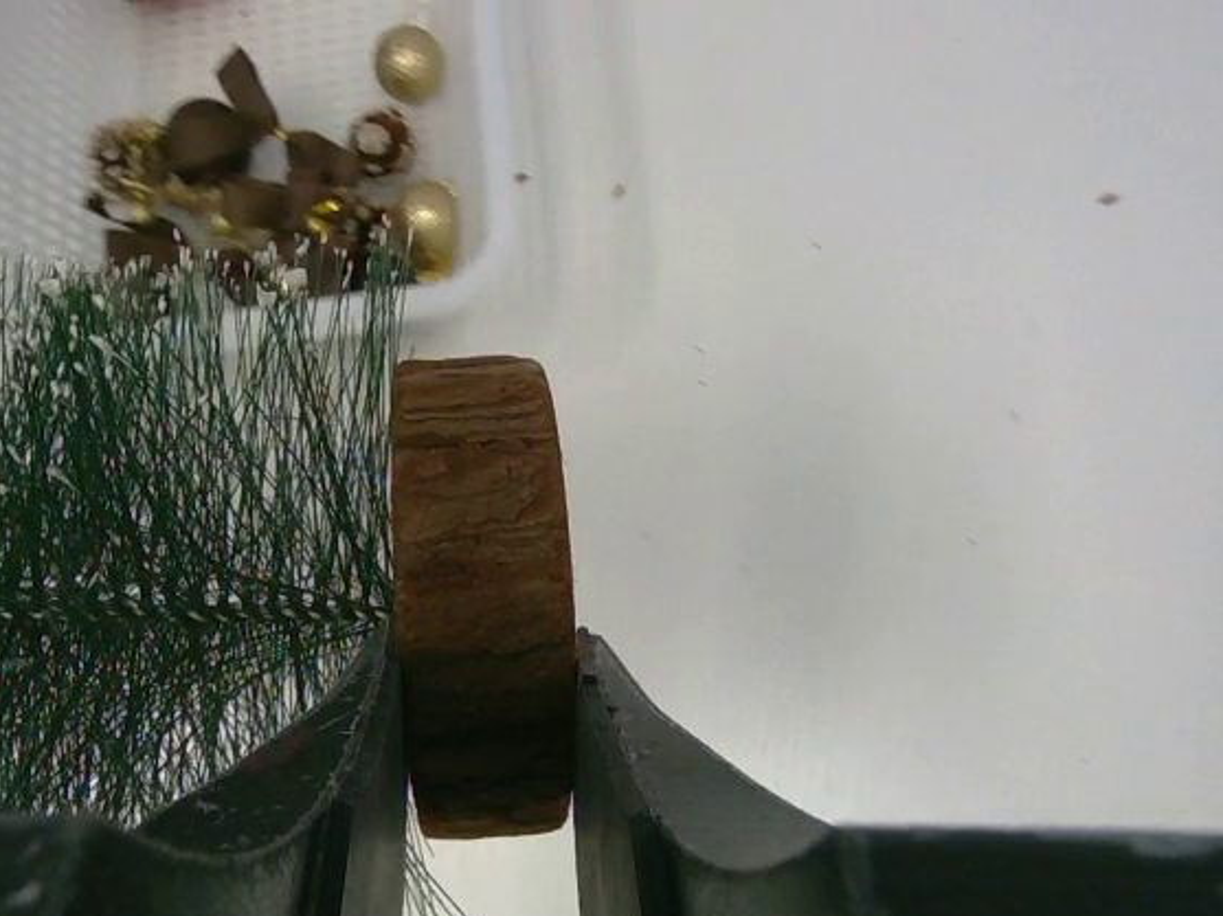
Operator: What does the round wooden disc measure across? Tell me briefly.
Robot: About 2.5 centimeters.
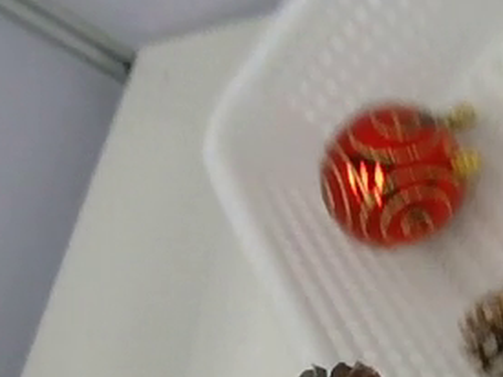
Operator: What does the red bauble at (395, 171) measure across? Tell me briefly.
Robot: About 7.7 centimeters.
